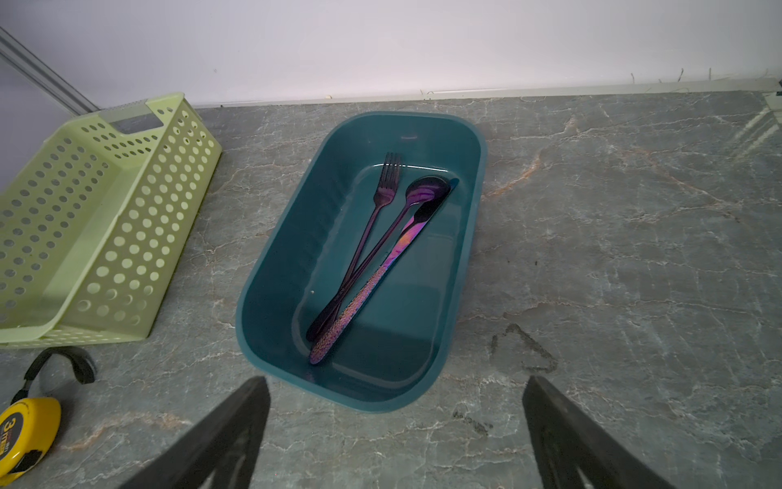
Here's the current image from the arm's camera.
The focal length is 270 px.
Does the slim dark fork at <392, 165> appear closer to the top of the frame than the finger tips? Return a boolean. true
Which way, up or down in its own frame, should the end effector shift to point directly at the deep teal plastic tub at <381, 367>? down
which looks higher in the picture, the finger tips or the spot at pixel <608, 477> the finger tips
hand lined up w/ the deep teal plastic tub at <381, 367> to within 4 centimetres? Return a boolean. false
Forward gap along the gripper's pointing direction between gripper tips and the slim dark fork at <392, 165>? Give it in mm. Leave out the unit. 259
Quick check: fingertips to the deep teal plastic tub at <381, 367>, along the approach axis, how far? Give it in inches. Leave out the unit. 3.8
